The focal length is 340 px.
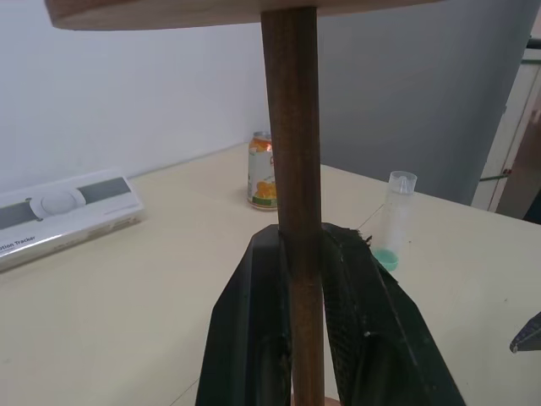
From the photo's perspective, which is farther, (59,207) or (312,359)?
(59,207)

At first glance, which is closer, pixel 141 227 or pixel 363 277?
pixel 363 277

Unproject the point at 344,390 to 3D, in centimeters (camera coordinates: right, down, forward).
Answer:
(1.5, 3.9, 6.9)

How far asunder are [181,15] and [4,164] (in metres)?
0.501

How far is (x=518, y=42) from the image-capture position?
2.683ft

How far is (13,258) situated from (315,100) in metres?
0.413

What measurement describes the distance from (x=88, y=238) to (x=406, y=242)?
0.407 m

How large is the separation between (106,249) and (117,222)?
48 mm

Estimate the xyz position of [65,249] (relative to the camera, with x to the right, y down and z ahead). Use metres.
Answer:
(-0.246, 0.052, 0.395)

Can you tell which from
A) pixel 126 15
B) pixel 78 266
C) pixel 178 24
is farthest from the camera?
pixel 78 266

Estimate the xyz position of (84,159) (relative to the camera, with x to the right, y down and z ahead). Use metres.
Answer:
(-0.291, -0.072, 0.514)

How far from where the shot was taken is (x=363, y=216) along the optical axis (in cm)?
49.4

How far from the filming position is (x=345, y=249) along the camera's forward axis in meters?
0.082

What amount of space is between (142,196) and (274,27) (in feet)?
1.606

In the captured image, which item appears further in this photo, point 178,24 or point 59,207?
point 59,207

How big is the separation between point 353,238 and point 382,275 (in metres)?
0.017

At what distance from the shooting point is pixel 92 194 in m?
0.430

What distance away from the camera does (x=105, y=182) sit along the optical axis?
448 millimetres

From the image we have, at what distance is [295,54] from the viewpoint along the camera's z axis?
0.242 feet

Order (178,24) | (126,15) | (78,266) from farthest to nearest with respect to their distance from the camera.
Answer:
1. (78,266)
2. (178,24)
3. (126,15)

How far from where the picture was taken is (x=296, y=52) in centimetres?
7.4

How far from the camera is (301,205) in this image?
86mm

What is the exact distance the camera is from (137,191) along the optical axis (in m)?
0.529
